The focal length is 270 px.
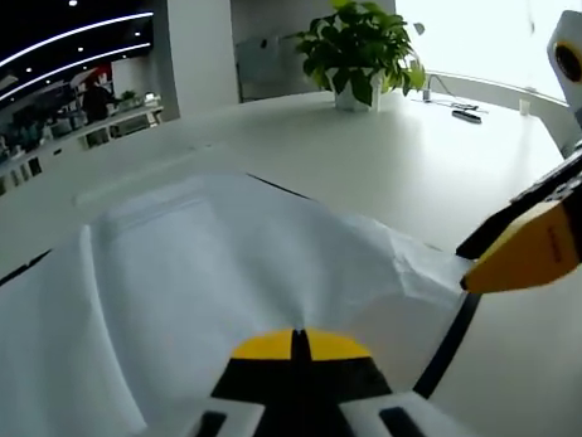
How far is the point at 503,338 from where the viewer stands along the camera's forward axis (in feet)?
0.336

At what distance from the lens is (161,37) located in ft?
6.895

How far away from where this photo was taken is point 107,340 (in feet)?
0.374

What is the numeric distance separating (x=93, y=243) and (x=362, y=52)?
24.36 inches

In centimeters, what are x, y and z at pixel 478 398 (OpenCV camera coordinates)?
(8.7, 8.6, 7.9)

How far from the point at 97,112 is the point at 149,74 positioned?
2.685m

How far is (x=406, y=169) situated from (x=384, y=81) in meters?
0.524

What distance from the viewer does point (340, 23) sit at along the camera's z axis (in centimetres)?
58.1

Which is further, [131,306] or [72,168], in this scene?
[72,168]

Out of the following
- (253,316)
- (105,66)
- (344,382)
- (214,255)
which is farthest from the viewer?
(105,66)

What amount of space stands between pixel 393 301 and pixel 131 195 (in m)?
0.335

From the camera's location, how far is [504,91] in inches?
54.35

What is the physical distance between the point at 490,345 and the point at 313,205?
173mm

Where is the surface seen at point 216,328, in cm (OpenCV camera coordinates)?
(-3.9, 5.7, 12.6)

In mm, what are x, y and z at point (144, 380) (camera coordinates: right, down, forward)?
(-71, 79, 96)

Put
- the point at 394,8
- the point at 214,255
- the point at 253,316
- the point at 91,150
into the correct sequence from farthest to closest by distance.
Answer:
the point at 394,8 > the point at 91,150 > the point at 214,255 > the point at 253,316

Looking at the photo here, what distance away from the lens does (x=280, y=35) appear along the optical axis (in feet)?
8.837

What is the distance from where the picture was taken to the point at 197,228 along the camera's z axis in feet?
0.689

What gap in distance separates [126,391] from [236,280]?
94 millimetres

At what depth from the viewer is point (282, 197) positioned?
249 mm

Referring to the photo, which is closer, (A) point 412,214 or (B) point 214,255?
(B) point 214,255

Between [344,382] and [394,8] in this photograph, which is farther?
[394,8]

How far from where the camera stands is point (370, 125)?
0.529 meters
